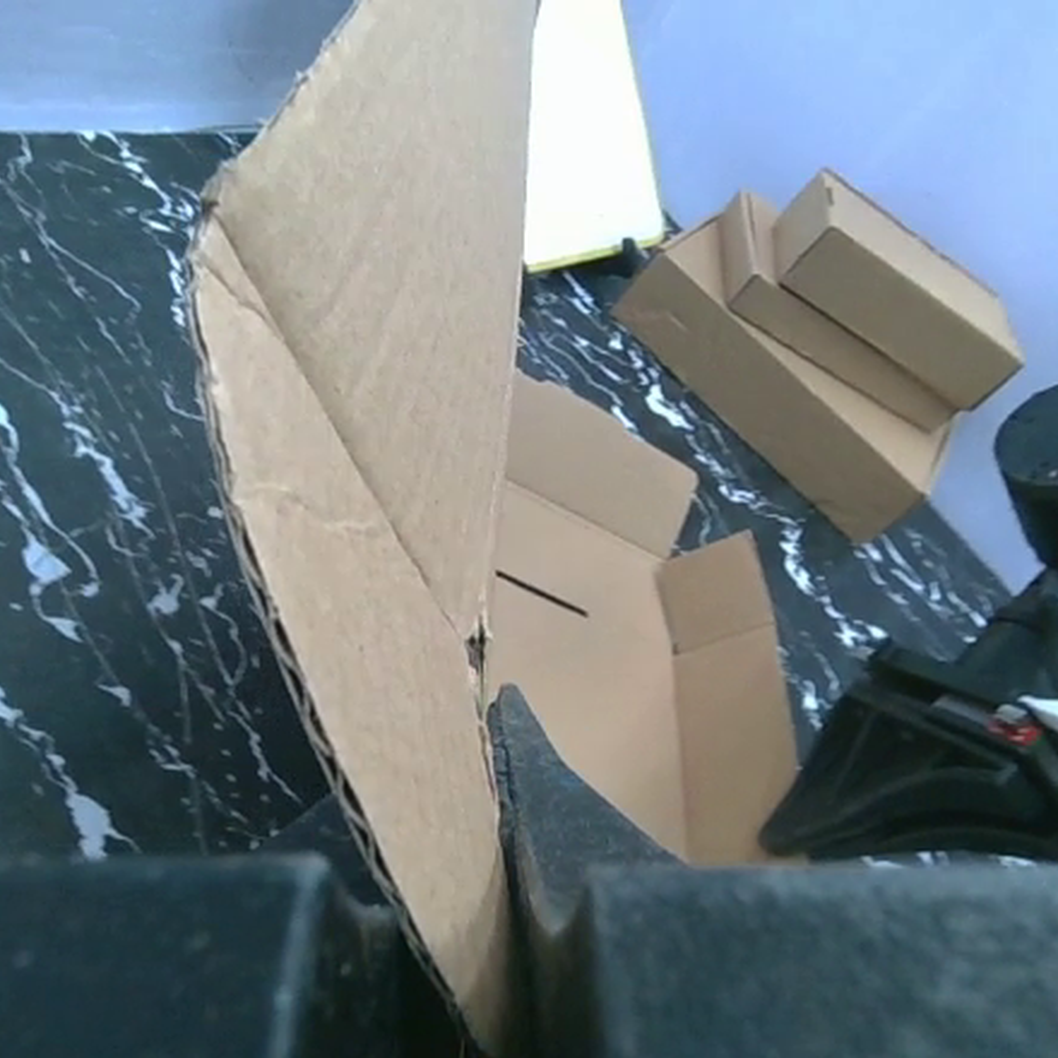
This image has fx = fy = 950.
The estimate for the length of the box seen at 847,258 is 0.199 metres.
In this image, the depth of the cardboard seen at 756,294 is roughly 0.660 metres.
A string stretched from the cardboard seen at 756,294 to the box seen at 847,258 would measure 0.063 metres.
